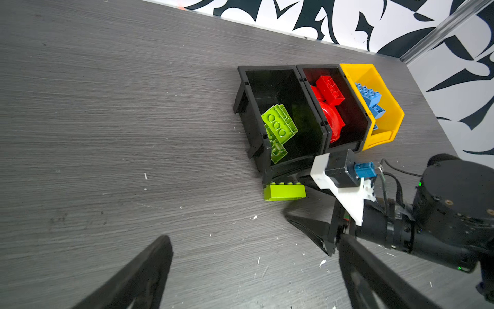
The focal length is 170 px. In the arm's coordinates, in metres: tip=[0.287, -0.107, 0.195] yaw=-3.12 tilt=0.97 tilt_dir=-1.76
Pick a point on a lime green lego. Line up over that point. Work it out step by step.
Lime green lego: pixel (276, 192)
Spot straight below the gripper: (214, 244)
Offset right in the picture ≈ 0.089 m
Offset up in the picture ≈ 0.069 m
Picture right, in the arm's axes = (cos(yaw), sin(yaw)) = (cos(-3.12), sin(-3.12)) = (-1.000, -0.022)
Picture up, in the arm's axes = (-sin(yaw), cos(yaw)) = (0.022, -1.000)
Move = offset right × picture right + offset up × picture up = 0.089 × (-1.000, -0.022) + 0.069 × (0.022, -1.000) = (-0.087, -0.071) m
Goal = tip + move = (0.287, -0.107) + (-0.087, -0.071) = (0.200, -0.178) m
Distance to move = √((-0.087)² + (-0.071)²) = 0.112 m
Lined up before moving (within 0.02 m)? 0.112 ≥ 0.02, so no
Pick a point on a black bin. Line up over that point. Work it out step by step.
Black bin: pixel (271, 86)
Spot straight below the gripper: (214, 244)
Offset right in the picture ≈ 0.086 m
Offset up in the picture ≈ 0.269 m
Picture right, in the arm's axes = (cos(yaw), sin(yaw)) = (cos(-3.12), sin(-3.12)) = (-1.000, -0.022)
Picture up, in the arm's axes = (-sin(yaw), cos(yaw)) = (0.022, -1.000)
Move = offset right × picture right + offset up × picture up = 0.086 × (-1.000, -0.022) + 0.269 × (0.022, -1.000) = (-0.080, -0.271) m
Goal = tip + move = (0.287, -0.107) + (-0.080, -0.271) = (0.207, -0.378) m
Distance to move = √((-0.080)² + (-0.271)²) = 0.283 m
Lined up before moving (within 0.02 m)? 0.283 ≥ 0.02, so no
